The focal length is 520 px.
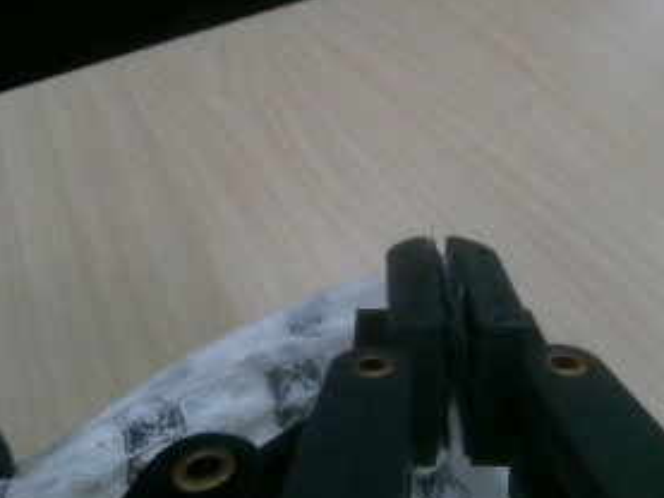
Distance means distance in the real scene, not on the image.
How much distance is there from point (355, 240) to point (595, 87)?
0.191 metres

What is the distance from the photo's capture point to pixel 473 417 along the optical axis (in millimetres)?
77

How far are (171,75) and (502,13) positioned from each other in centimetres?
23.7

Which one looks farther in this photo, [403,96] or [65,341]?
[403,96]

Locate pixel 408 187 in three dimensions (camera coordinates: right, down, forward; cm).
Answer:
(4.1, -3.3, 27.5)

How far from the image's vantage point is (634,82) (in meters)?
0.312

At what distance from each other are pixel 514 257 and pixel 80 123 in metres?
0.264

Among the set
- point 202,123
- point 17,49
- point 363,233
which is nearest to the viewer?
point 363,233

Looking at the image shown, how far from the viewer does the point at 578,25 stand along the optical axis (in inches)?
13.89

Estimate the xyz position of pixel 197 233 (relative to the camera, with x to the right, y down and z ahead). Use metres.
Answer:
(-0.066, -0.008, 0.269)

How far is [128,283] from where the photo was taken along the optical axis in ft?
0.837

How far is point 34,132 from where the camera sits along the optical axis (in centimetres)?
32.6

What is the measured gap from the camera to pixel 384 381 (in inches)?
2.58

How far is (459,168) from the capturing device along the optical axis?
28.0cm

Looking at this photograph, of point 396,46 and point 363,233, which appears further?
point 396,46

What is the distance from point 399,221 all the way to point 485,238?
0.044m

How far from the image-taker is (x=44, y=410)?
221 mm

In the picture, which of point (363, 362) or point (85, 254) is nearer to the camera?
point (363, 362)

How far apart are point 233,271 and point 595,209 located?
0.184 m

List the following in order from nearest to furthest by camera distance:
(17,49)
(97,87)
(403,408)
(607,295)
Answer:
(403,408), (607,295), (97,87), (17,49)

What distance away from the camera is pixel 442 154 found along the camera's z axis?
0.288 meters

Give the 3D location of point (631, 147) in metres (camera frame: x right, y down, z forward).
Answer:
(0.171, -0.058, 0.279)

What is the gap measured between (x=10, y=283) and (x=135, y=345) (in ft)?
0.249
